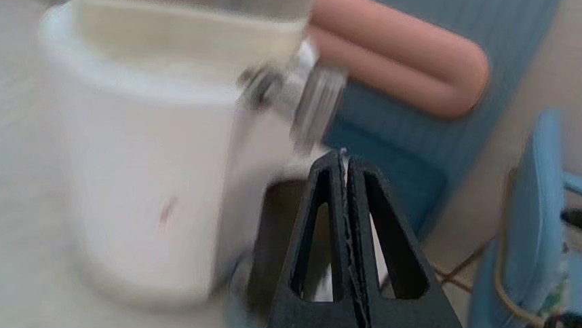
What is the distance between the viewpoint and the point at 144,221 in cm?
38.4

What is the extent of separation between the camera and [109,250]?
42.7 cm

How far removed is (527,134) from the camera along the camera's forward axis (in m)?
1.21

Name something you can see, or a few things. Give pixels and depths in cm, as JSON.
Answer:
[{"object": "blurred tap", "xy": [307, 96], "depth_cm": 30.7}]

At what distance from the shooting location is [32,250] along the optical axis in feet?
1.57

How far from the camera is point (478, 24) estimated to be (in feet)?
3.69

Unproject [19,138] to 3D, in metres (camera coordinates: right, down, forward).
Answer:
(-0.371, -0.035, 0.616)

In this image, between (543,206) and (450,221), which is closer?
(543,206)

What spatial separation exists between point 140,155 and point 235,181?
79 mm

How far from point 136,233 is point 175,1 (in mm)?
207

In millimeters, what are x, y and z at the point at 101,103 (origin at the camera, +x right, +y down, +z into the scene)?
(-140, -44, 333)

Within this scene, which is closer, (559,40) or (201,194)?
(201,194)

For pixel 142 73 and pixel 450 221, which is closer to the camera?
pixel 142 73

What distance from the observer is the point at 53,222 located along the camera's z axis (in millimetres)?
515

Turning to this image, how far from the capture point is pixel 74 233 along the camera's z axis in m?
0.51

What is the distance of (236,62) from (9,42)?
68.2cm

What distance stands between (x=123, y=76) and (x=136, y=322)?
0.25m

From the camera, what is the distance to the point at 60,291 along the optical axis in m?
0.45
